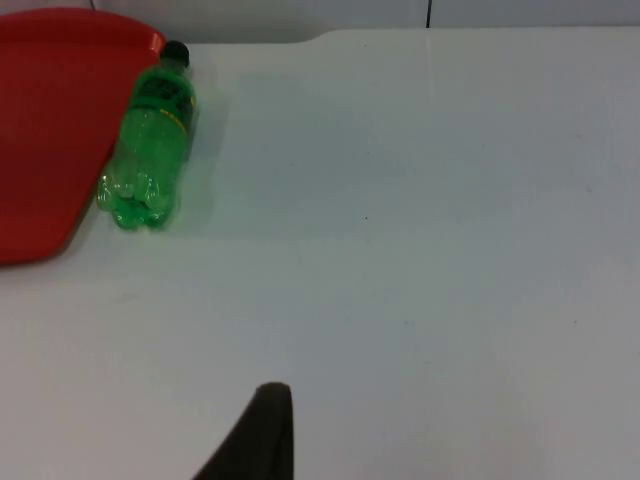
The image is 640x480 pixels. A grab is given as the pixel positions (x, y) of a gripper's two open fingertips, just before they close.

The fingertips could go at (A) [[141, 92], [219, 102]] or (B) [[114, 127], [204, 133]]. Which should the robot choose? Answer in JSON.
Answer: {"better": "B", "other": "off_balance"}

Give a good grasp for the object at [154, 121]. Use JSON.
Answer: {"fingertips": [[104, 155], [200, 133]]}

